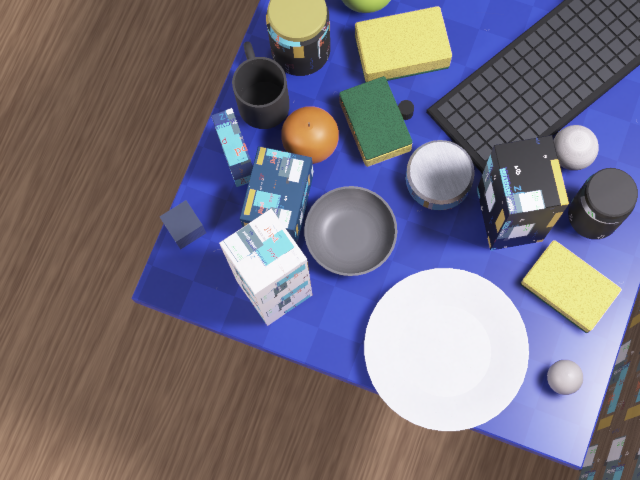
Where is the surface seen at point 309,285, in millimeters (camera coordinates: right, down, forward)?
(-13, 54, 1302)

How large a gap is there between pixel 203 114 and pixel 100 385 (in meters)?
0.59

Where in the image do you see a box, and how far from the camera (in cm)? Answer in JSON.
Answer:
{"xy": [279, 188], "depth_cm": 132.6}

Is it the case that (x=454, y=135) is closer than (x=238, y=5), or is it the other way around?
(x=454, y=135)

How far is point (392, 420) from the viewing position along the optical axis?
82.40 inches

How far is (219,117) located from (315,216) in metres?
0.17

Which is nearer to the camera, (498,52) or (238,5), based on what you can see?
(498,52)

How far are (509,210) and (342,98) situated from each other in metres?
0.30

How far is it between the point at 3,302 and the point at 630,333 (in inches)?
48.11

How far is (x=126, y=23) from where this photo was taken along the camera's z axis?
2.31 metres

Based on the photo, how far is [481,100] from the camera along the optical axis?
1407 millimetres

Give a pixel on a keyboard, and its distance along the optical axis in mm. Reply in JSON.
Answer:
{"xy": [543, 77], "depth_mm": 1416}

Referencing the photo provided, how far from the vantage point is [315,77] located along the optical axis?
1.44 metres

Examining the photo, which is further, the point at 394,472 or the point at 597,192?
the point at 394,472

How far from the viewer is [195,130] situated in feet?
7.38

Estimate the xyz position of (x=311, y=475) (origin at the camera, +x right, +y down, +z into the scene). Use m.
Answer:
(-0.016, 0.448, 2.071)

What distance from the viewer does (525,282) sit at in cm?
133.9

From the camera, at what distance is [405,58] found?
140.0 cm

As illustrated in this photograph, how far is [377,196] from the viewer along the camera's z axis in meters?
1.36
